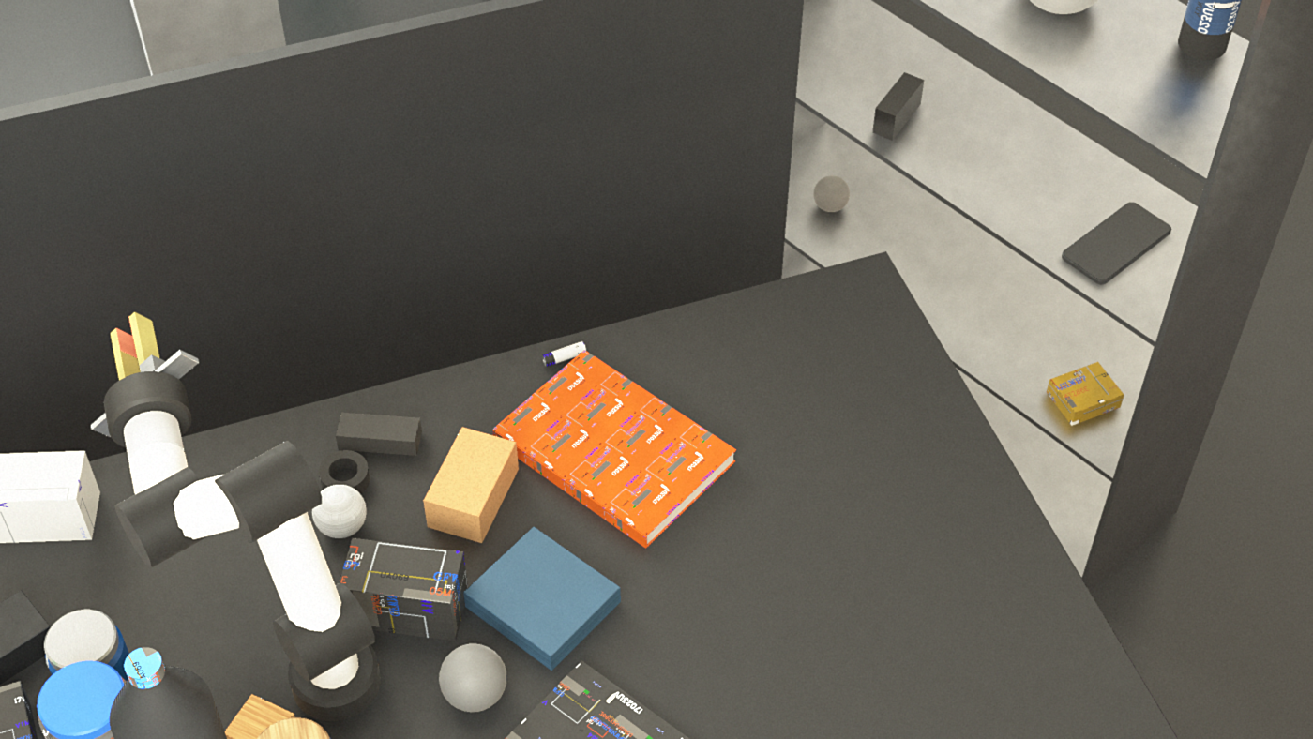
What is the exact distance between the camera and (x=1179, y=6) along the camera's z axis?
240.1 centimetres

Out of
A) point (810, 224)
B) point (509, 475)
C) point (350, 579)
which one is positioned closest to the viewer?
point (350, 579)

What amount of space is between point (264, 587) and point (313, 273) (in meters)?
0.57

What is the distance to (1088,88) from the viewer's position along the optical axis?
2300 millimetres

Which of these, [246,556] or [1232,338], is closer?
[246,556]

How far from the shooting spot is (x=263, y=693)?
6.246 ft

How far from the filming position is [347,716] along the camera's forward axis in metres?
1.88

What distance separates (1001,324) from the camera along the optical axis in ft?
9.28

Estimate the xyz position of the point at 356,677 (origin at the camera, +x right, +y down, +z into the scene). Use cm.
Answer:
(-29.6, 30.4, 187.6)

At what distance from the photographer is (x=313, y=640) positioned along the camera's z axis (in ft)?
5.90

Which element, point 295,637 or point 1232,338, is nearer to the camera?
point 295,637

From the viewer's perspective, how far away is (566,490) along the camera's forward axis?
81.17 inches

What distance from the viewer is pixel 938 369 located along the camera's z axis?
2.18 meters

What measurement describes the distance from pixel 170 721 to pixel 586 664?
466 mm

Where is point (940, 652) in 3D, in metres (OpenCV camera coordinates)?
(0.290, 0.289, 1.938)

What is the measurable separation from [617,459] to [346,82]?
56.4 centimetres

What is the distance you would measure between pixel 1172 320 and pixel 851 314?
448mm
